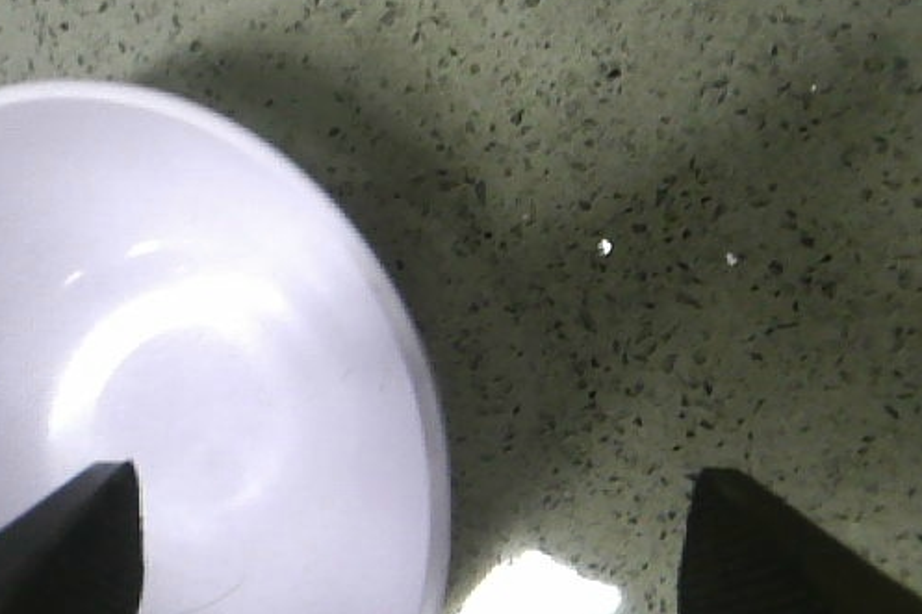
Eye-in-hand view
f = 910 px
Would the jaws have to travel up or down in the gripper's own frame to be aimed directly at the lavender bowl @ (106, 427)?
You'd move down.

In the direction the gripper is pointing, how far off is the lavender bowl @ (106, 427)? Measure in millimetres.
77 millimetres from the fingertips.

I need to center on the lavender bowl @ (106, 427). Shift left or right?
The answer is left.

